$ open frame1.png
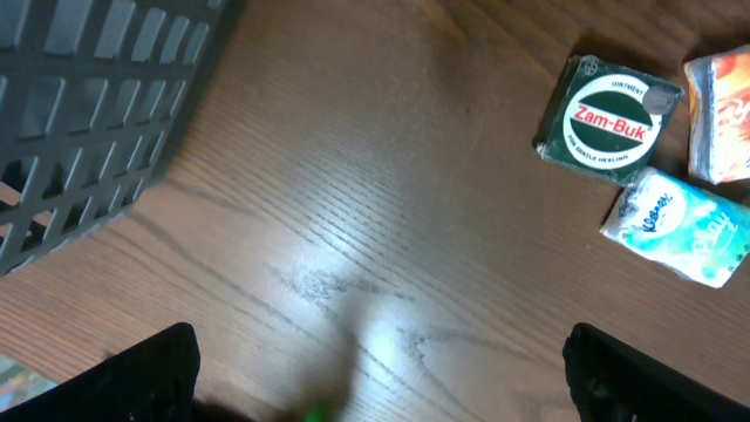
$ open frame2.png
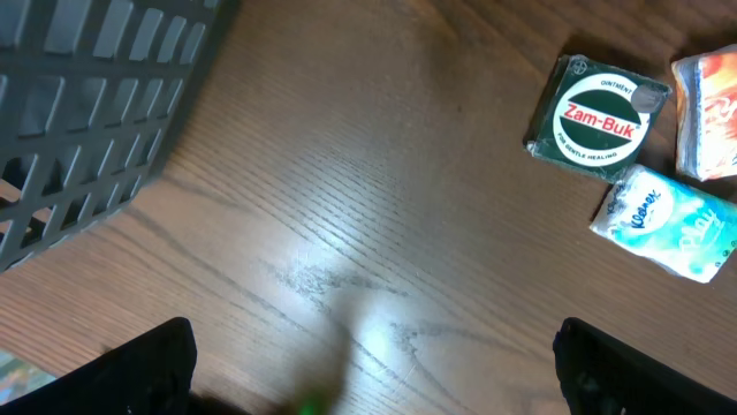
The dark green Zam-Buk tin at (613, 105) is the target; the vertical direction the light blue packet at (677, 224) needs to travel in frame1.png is up.
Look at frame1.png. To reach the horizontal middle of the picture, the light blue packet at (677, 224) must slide left.
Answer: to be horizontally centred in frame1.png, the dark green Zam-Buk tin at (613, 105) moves left.
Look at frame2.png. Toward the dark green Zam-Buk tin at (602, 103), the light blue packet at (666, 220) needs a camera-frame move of 4 centimeters to the left, 7 centimeters up and 1 centimeter back.
